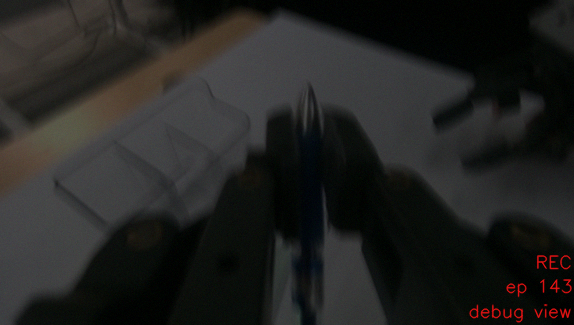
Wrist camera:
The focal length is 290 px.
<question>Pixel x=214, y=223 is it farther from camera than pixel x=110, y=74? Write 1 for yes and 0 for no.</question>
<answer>0</answer>
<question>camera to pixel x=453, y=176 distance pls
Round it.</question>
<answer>32cm.</answer>
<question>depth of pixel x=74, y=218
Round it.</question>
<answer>28cm.</answer>
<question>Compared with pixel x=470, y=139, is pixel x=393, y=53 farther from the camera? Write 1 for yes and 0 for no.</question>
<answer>1</answer>
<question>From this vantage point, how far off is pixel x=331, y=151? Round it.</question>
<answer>9cm.</answer>
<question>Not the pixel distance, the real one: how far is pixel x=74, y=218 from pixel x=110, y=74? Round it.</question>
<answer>147cm.</answer>
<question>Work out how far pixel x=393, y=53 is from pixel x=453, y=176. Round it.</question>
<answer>25cm.</answer>
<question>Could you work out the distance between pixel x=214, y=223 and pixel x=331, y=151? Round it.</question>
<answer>5cm.</answer>
